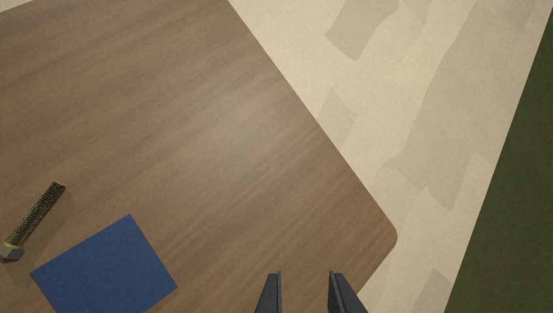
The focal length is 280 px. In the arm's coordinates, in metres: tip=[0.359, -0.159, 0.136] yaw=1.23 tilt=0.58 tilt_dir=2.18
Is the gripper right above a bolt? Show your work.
Bolt: pixel (29, 222)
Where the gripper would land: (235, 246)
Error right in the picture ≈ -0.119 m
Error up in the picture ≈ 0.021 m
Picture right, in the arm's axes = (cos(yaw), sin(yaw)) = (cos(1.23), sin(1.23)) = (0.334, 0.942)
Picture up, in the arm's axes = (-sin(yaw), cos(yaw)) = (-0.942, 0.334)
Move = error right · picture right + error up · picture up = -0.119 · (0.334, 0.942) + 0.021 · (-0.942, 0.334) = (-0.060, -0.105) m
New position = tip + move = (0.359, -0.159) + (-0.060, -0.105) = (0.299, -0.264) m
Distance to move = √((-0.060)² + (-0.105)²) = 0.121 m
Lined up (within 0.02 m)? 0.121 ≥ 0.02, so no
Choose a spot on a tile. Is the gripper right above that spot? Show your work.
Tile: pixel (106, 273)
Where the gripper would land: (235, 246)
Error right in the picture ≈ -0.080 m
Error up in the picture ≈ -0.011 m
Picture right, in the arm's axes = (cos(yaw), sin(yaw)) = (cos(1.23), sin(1.23)) = (0.334, 0.942)
Picture up, in the arm's axes = (-sin(yaw), cos(yaw)) = (-0.942, 0.334)
Move = error right · picture right + error up · picture up = -0.080 · (0.334, 0.942) + (-0.011) · (-0.942, 0.334) = (-0.016, -0.079) m
New position = tip + move = (0.359, -0.159) + (-0.016, -0.079) = (0.343, -0.238) m
Distance to move = √((-0.016)² + (-0.079)²) = 0.081 m
Lined up (within 0.02 m)? 0.081 ≥ 0.02, so no
